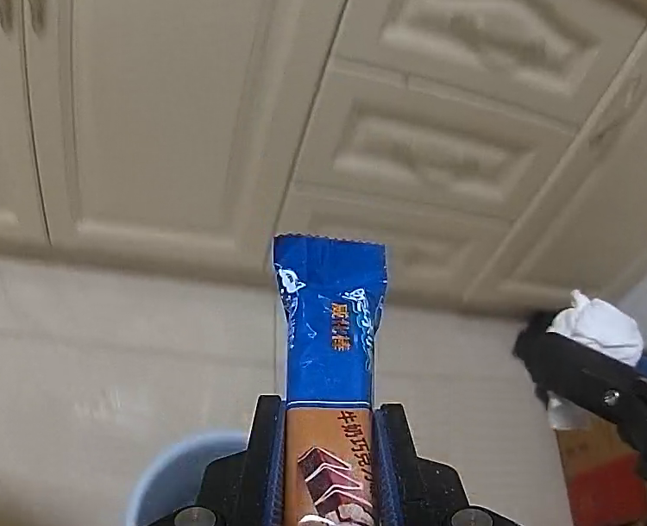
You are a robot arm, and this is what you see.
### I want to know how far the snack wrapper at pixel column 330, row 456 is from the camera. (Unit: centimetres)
10.0cm

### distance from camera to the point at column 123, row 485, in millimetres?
741mm

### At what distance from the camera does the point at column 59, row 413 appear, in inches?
30.7in

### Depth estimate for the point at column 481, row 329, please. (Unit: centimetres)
112.4cm

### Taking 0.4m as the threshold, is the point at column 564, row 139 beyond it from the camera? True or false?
true

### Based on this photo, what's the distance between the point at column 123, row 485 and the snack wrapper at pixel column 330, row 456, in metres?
0.766m

